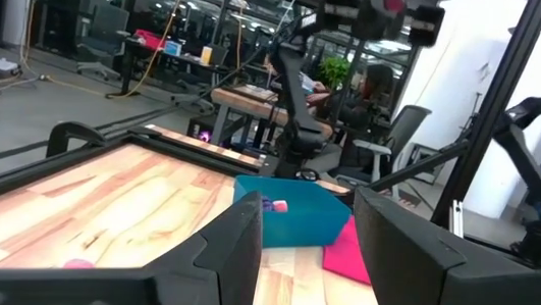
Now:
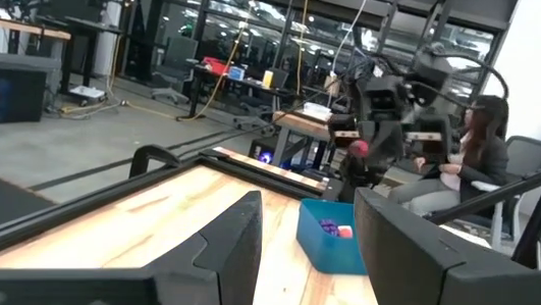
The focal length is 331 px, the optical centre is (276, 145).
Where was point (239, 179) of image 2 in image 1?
[173, 157]
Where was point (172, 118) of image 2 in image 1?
[101, 95]
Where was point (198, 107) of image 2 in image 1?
[131, 84]
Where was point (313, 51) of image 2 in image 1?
[253, 28]
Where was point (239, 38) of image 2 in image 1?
[176, 10]
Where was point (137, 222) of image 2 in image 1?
[54, 206]
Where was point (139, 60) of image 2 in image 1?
[60, 30]
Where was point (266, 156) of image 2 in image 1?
[205, 135]
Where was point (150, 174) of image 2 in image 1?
[70, 154]
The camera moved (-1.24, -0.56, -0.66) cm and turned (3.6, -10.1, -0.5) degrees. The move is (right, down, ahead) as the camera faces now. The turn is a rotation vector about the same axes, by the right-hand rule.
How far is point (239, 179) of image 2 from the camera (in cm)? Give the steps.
Same point in image 1: (173, 157)
Lens distortion: small
Without the rotation = (173, 157) rotated by (-3.6, 10.1, 0.5) degrees = (234, 176)
Shift in x = 234 - 239 = -5 px, too small to triangulate
Depth by eye: about 77.8 cm
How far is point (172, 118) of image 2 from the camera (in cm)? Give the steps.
Same point in image 1: (101, 95)
Lens distortion: small
Without the rotation = (101, 95) rotated by (-3.6, 10.1, 0.5) degrees = (171, 118)
Shift in x = 171 - 172 = -1 px, too small to triangulate
Depth by eye: about 442.6 cm
